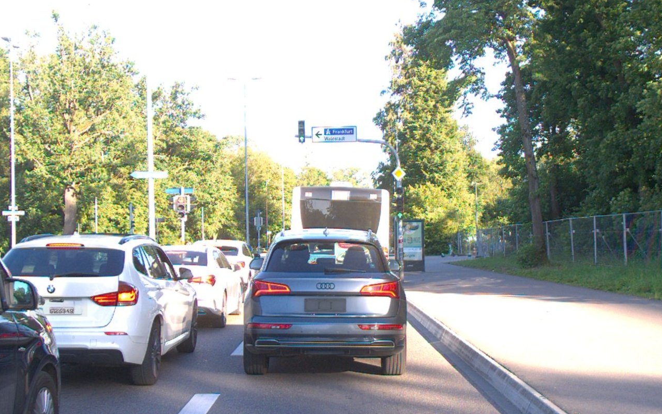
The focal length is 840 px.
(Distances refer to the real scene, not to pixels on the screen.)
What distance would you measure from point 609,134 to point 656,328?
20245 mm

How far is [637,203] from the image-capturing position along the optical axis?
31.0 m

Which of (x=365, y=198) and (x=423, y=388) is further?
(x=365, y=198)

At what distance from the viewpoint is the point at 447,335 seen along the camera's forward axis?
513 inches

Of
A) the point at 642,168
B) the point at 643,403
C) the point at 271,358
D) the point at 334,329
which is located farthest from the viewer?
the point at 642,168

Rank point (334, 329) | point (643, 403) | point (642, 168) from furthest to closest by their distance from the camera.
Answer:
point (642, 168) > point (334, 329) > point (643, 403)

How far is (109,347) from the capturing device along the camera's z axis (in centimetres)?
818

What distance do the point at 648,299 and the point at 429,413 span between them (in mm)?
11051

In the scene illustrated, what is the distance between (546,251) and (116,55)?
113 ft

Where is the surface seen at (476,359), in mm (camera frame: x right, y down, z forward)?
(1833, 1828, 10501)

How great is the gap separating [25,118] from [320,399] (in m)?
60.5

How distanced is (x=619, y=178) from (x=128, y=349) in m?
28.2

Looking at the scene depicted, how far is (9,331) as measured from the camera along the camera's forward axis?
4681 millimetres

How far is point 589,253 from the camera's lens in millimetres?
35062

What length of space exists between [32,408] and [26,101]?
62.7 meters

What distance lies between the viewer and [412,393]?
8483 millimetres

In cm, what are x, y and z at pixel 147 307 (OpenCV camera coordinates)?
(-188, 98, 858)

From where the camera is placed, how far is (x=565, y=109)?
135 ft

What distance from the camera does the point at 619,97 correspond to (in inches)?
1337

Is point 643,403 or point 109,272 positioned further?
point 109,272

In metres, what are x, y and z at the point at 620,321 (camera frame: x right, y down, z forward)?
(4.60, 1.74, 13.23)

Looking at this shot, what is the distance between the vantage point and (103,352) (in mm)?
8135

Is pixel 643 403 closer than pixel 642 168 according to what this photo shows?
Yes
